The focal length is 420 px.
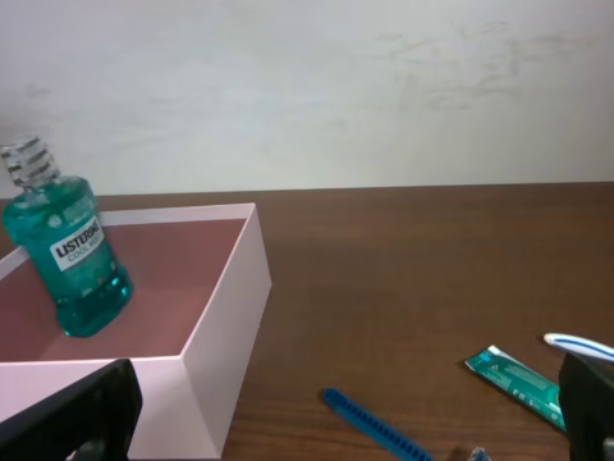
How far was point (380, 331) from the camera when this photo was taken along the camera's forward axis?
1.158 feet

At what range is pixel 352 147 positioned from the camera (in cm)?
60.7

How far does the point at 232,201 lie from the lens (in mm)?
646

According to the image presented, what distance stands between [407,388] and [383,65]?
0.416 metres

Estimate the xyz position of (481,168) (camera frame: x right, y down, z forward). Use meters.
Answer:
(0.254, -0.090, 0.585)

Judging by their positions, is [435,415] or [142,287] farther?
[142,287]

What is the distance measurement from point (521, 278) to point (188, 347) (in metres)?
0.317

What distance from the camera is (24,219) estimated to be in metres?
0.337

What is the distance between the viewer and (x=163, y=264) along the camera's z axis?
0.431 m

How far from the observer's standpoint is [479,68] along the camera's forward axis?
0.521m

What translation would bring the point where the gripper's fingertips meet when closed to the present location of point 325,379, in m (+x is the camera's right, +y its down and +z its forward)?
(0.008, 0.078, 0.219)

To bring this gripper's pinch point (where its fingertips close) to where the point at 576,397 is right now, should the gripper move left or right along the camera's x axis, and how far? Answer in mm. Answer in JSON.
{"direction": "right", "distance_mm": 50}

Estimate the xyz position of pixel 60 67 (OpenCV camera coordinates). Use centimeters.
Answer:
(-36.2, -24.1, 63.5)

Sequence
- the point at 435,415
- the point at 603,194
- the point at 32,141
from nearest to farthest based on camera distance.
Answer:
the point at 435,415, the point at 32,141, the point at 603,194

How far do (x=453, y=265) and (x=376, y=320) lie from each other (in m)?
0.117

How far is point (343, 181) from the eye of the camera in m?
0.635

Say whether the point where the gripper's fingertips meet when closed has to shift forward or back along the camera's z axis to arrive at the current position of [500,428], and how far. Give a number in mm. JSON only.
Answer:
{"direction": "forward", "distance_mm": 163}

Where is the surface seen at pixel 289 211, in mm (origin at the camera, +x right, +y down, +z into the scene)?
(-23, -26, 586)

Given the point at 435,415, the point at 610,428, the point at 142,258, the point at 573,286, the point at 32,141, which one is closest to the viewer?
the point at 610,428

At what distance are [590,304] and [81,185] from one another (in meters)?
0.454

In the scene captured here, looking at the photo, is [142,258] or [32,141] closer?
[32,141]

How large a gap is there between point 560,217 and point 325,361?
356 millimetres

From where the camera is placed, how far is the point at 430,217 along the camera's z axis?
525 mm

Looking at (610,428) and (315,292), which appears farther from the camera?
(315,292)

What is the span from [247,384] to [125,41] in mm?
514

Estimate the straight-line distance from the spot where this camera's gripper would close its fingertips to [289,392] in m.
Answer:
0.230

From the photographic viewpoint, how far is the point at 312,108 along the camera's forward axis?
1.935 ft
